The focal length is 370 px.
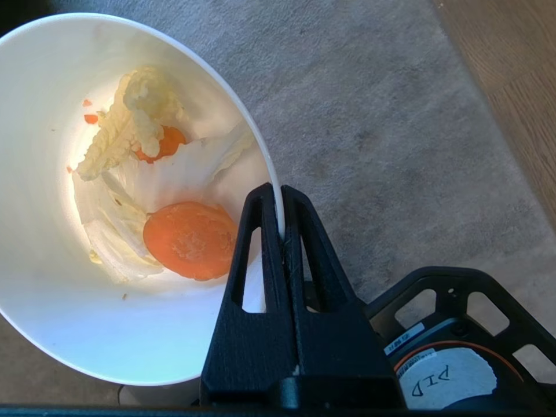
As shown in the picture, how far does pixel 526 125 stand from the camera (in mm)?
720

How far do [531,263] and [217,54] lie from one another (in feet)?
2.440

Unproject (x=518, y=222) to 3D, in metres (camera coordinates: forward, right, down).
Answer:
(0.756, 0.464, 0.027)

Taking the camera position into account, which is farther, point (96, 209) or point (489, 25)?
point (489, 25)

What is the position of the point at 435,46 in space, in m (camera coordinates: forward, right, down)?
(0.697, 0.284, -0.295)

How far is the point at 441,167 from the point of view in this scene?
0.752 meters

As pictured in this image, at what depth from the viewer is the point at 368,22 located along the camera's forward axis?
0.693 meters

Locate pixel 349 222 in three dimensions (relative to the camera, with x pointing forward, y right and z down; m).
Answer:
(0.794, 0.147, 0.029)

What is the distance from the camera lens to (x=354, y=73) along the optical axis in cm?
71.3

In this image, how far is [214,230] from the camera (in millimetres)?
150

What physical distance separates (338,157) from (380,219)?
0.514 ft

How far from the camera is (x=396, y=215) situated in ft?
2.580

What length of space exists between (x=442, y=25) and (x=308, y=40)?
0.239 metres

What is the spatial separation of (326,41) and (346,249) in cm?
41.7

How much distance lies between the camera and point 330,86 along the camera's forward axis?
72.3cm

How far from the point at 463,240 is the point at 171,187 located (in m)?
0.763

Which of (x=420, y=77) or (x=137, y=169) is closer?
(x=137, y=169)

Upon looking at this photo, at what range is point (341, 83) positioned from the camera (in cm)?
71.9

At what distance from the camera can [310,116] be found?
2.435 feet

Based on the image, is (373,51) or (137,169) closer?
(137,169)

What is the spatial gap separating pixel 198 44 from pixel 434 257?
64.0 cm
